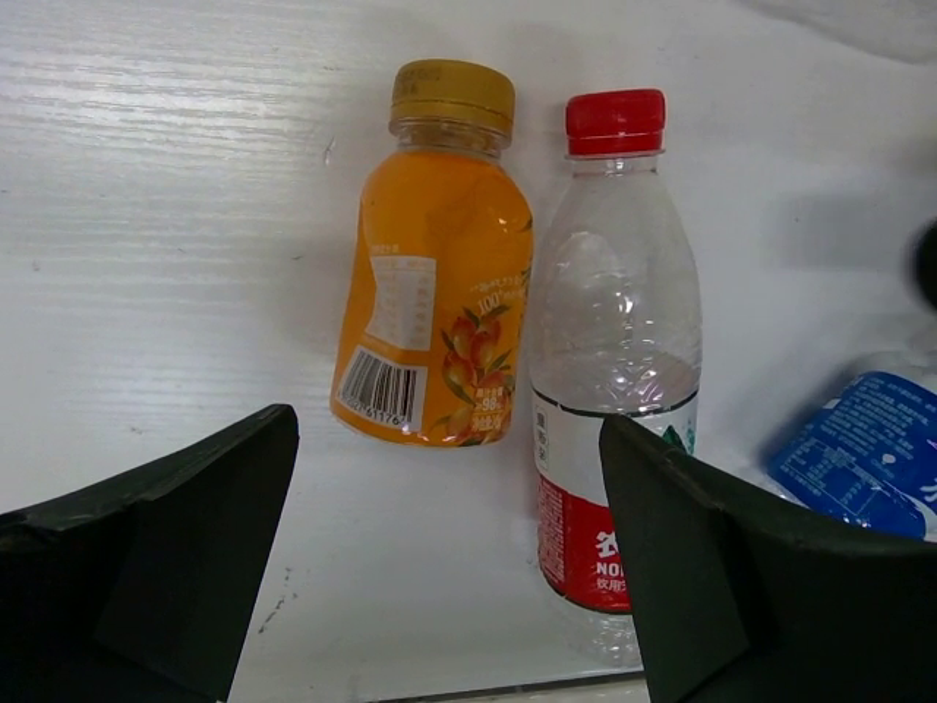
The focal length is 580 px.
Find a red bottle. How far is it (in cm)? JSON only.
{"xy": [608, 366], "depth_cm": 19.5}
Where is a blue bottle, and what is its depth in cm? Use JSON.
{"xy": [864, 454], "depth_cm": 24.2}
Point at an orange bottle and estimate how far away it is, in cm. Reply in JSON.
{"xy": [432, 279], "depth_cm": 16.4}
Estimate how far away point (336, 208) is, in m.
0.210
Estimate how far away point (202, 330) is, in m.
0.215
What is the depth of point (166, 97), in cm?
18.7
